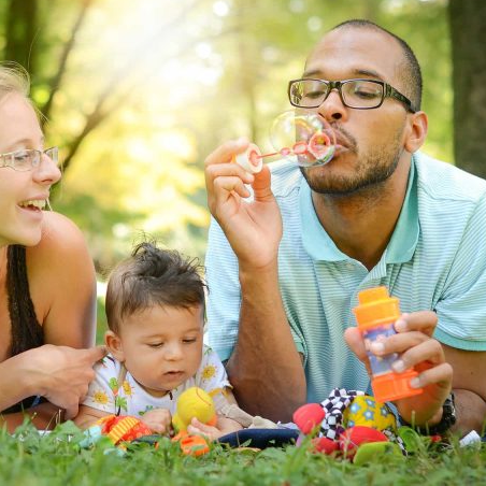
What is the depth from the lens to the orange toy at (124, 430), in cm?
313.3
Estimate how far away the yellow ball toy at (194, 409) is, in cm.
321.9
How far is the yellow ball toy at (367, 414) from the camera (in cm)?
300.4
